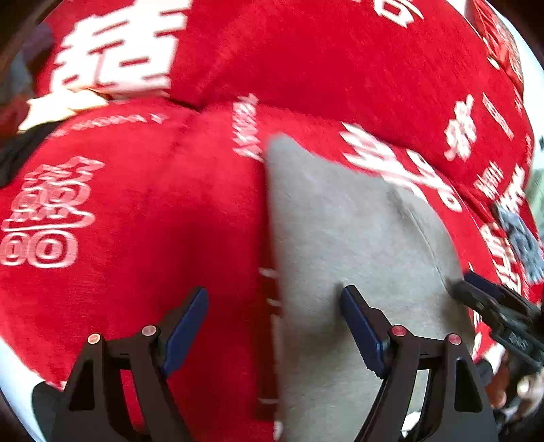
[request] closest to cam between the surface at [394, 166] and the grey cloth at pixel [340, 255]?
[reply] the grey cloth at pixel [340, 255]
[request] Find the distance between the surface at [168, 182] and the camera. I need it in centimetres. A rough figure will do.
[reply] 23 centimetres
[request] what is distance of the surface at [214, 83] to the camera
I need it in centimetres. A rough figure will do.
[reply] 31 centimetres
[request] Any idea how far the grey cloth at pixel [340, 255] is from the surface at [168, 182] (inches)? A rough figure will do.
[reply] 8 inches
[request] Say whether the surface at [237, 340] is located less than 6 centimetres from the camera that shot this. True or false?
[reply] false
